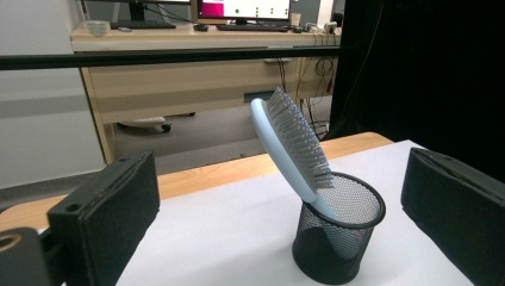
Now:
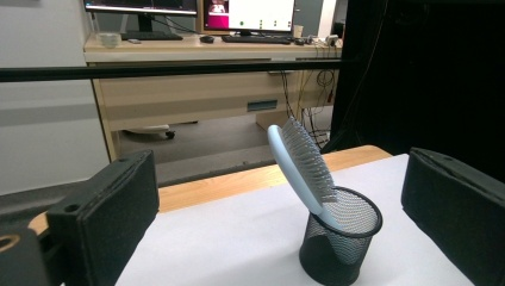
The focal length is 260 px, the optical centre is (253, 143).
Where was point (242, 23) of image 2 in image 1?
[237, 11]
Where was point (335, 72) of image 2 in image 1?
[334, 60]
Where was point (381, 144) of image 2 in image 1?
[382, 131]
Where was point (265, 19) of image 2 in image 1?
[261, 7]
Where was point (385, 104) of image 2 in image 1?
[386, 92]
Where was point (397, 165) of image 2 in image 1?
[399, 151]
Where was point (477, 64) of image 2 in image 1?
[482, 48]
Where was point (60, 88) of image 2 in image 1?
[47, 79]
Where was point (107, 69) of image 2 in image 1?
[94, 57]
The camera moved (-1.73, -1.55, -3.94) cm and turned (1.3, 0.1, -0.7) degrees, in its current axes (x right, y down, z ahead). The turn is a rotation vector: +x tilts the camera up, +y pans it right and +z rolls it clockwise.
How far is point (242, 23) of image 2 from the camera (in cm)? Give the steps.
In image 1: (237, 11)
Lens distortion: small
With the camera's turn undone = (237, 11) rotated by (-1.3, -0.1, 0.7) degrees = (238, 18)
Parallax in y = 18 - 23 = -5 px, too small to triangulate
Estimated depth: about 167.4 cm
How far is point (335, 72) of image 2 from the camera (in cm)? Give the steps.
In image 1: (334, 60)
Lens distortion: small
With the camera's turn undone = (334, 60) rotated by (-1.3, -0.1, 0.7) degrees = (334, 67)
Parallax in y = 67 - 72 = -5 px, too small to triangulate
Estimated depth: about 174.9 cm
